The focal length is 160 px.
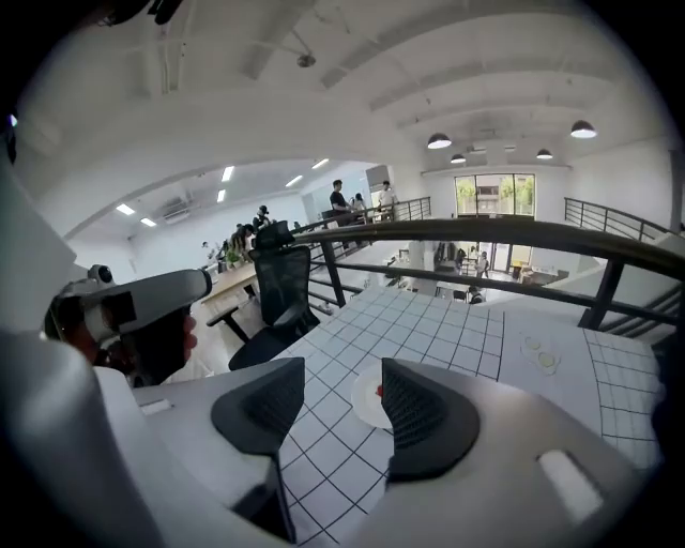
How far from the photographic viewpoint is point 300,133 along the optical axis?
2076 millimetres

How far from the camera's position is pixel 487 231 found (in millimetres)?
405

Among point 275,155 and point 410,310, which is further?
point 275,155

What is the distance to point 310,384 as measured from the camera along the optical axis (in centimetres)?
35.8

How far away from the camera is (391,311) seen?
0.547 meters

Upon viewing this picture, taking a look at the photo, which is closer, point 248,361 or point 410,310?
point 410,310

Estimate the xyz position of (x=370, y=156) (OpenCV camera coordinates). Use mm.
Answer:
(679, -2842, 3261)

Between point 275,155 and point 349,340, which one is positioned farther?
point 275,155

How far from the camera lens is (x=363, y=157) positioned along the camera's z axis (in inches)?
122.43

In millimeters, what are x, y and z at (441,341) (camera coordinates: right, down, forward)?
(268, 175, 378)

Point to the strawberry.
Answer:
(380,391)

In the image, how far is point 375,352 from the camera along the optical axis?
0.411 m

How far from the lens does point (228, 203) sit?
15.129 ft

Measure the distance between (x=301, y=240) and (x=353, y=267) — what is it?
458 millimetres

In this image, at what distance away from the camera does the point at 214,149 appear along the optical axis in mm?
1364

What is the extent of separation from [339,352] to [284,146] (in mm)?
2817

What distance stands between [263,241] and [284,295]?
43.7cm

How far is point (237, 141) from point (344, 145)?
2.038 meters
